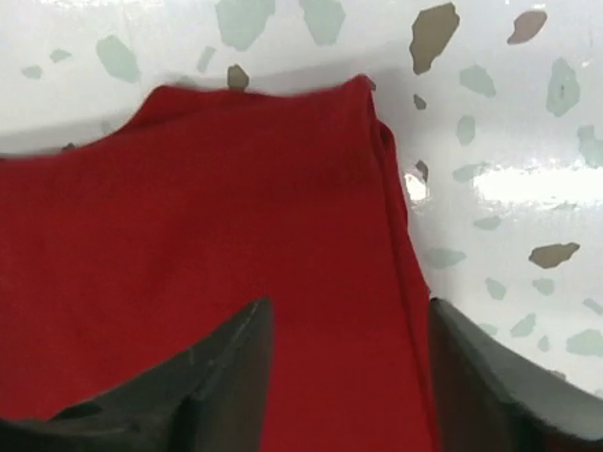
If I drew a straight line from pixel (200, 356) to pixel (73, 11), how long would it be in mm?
They're about 162 millimeters apart.
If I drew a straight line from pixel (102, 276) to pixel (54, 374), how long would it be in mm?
They're about 64 millimeters apart.
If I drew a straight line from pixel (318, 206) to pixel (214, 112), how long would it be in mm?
They're about 51 millimeters apart.
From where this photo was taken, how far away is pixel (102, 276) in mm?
Around 234 millimeters.
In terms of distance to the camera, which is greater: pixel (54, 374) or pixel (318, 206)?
Pixel (54, 374) is further away.
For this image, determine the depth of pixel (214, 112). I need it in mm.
I'd say 202 millimeters.
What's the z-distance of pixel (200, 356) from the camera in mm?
101 millimeters from the camera.
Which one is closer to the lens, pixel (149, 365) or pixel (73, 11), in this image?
Pixel (73, 11), by the look of it.
